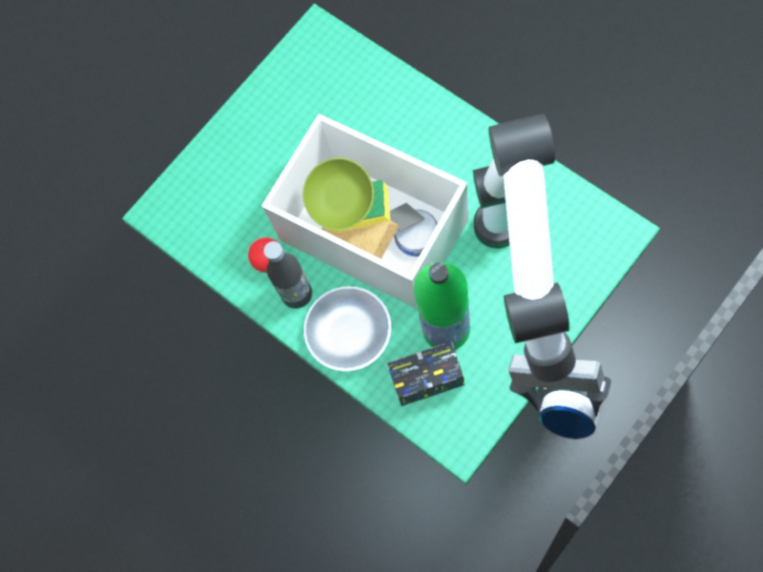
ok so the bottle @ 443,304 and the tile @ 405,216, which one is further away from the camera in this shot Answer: The tile
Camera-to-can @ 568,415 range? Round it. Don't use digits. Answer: One hundred fifty-eight centimetres
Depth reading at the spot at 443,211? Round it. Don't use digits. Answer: Two hundred three centimetres
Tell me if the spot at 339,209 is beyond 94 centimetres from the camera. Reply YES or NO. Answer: YES
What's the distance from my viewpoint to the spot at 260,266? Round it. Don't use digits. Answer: One hundred ninety-eight centimetres
